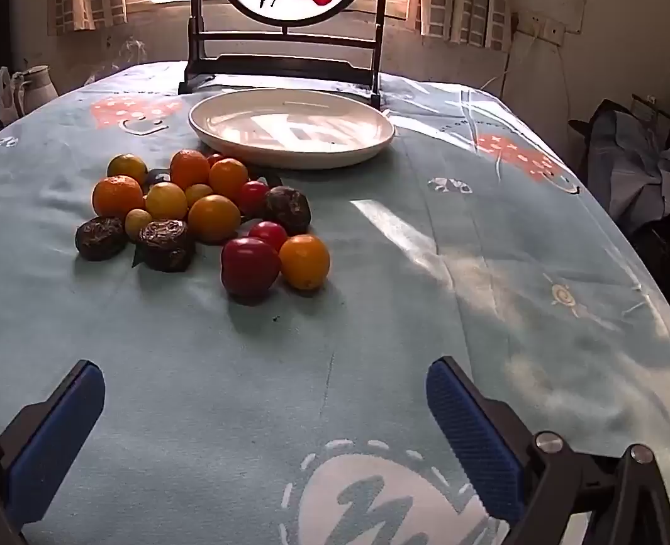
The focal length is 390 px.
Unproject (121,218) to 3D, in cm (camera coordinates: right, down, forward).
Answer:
(-17.4, -4.4, 28.1)

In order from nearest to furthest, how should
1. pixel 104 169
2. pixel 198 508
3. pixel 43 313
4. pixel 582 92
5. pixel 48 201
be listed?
pixel 198 508, pixel 43 313, pixel 48 201, pixel 104 169, pixel 582 92

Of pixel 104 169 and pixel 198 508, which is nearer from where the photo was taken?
pixel 198 508

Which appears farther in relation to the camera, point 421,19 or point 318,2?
point 421,19

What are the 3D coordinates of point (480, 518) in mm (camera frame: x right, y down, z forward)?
(72, 112, 143)

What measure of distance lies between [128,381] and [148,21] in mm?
1409

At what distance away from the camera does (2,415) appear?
14.1cm

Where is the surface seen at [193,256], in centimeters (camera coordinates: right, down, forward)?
(-10.5, -1.2, 27.4)

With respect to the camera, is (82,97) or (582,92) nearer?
(82,97)

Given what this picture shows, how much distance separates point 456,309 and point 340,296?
81 millimetres

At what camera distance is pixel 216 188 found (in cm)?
32.8

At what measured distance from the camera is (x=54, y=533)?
10.5cm

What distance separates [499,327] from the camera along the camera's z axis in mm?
245

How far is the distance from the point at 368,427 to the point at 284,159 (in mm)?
267

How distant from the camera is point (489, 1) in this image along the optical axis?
87.3cm

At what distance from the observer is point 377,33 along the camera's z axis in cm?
57.9

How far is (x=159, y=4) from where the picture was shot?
3.339 feet

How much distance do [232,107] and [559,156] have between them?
4.188 ft

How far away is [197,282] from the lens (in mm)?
255

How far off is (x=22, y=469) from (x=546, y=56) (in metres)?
1.539

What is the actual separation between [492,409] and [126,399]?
17.5cm

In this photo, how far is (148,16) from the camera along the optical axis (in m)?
1.046

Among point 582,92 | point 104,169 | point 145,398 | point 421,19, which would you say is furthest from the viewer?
point 582,92
